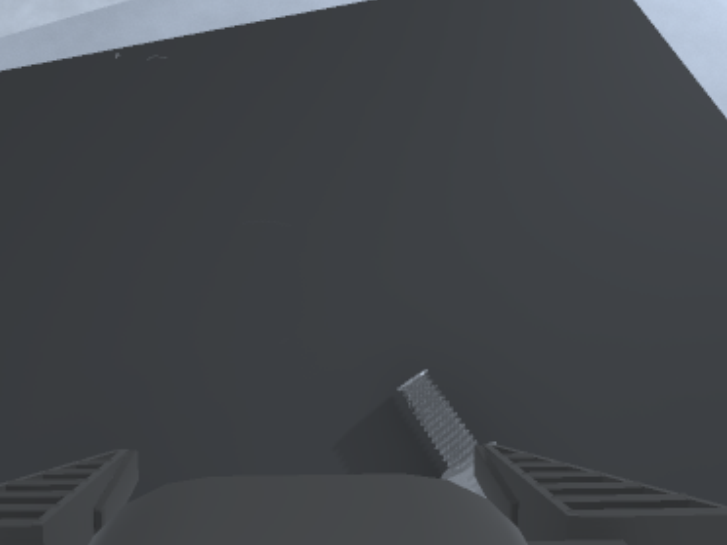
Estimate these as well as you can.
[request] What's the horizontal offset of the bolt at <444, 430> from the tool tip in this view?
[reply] right 4.1 centimeters
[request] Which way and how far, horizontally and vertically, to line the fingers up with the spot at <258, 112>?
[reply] left 2.0 centimeters / up 10.4 centimeters
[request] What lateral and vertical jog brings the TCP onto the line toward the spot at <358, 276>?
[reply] right 1.9 centimeters / up 4.1 centimeters
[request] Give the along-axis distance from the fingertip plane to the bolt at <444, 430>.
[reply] 1.1 centimeters
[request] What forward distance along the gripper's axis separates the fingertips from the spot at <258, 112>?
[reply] 8.6 centimeters
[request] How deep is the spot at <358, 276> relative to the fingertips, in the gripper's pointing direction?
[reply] 5.0 centimeters
